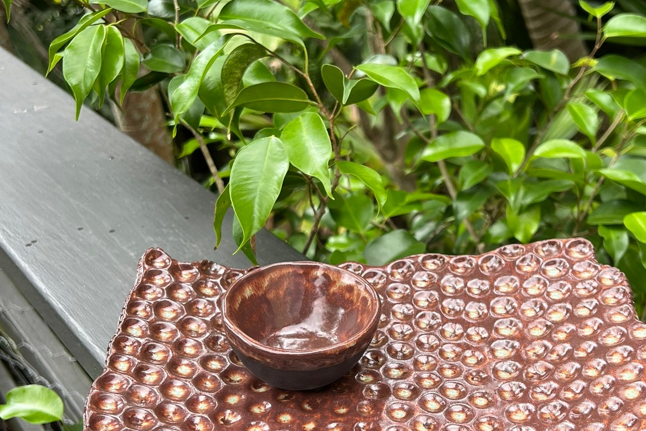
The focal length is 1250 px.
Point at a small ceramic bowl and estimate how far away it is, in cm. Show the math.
Position in the image: (300, 323)
Edge pixels: (224, 324), (378, 320)
Apparent size = √((378 - 224)² + (324 - 320)²) = 154 px
Real size ≈ 8.6 cm
Depth = focal length × real size / apparent size = 1250 × 8.6 / 154 = 69.8 cm
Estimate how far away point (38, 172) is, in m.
0.877
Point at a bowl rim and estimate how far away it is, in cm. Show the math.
Position in the image: (312, 350)
Edge pixels: (222, 314), (380, 312)
Apparent size = √((380 - 222)² + (314 - 312)²) = 158 px
Real size ≈ 8.3 cm
Depth = focal length × real size / apparent size = 1250 × 8.3 / 158 = 65.7 cm
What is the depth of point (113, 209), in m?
0.836
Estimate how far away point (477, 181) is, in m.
0.914
